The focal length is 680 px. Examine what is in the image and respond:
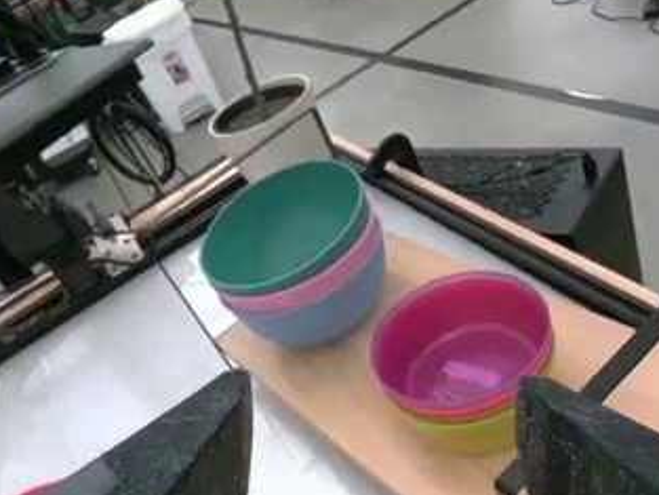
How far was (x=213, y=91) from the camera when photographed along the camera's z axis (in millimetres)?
3704

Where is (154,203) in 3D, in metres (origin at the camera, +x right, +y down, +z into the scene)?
(-0.265, -0.066, 1.035)

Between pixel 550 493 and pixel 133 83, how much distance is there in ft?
4.447

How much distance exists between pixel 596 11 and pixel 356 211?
3.027 meters

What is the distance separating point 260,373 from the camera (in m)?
0.588

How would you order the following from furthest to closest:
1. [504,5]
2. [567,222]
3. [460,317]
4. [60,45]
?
[504,5], [60,45], [567,222], [460,317]

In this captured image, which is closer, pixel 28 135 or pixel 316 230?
pixel 316 230

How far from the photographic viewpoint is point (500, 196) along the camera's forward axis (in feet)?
4.045

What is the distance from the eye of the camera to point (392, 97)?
3210mm

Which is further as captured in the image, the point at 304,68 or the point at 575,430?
the point at 304,68

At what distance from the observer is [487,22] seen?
3.487 meters

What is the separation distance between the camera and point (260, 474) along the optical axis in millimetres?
558

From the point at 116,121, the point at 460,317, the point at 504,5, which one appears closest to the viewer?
the point at 460,317

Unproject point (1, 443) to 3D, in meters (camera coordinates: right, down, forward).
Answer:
(-0.363, 0.217, 0.734)

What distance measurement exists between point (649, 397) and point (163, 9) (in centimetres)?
349.5

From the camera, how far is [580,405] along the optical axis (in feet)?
0.298

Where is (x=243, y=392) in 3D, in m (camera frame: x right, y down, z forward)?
(-0.012, 0.021, 0.097)

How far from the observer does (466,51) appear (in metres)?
3.312

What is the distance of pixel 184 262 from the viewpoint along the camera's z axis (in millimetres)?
896

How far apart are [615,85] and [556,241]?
1.739 metres

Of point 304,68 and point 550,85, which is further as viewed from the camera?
point 304,68

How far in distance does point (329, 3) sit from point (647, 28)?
248.9 centimetres

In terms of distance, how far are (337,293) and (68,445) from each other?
1.185 feet
